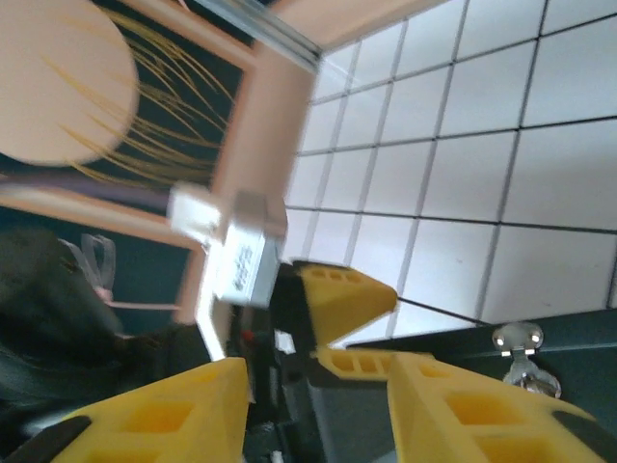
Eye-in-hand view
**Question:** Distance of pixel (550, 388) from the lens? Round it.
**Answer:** 16cm

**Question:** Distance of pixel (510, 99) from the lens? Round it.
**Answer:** 40cm

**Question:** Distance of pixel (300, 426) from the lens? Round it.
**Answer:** 16cm

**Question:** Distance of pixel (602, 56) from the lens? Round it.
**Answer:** 34cm

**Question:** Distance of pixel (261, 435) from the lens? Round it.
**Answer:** 16cm

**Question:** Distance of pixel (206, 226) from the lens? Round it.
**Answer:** 18cm

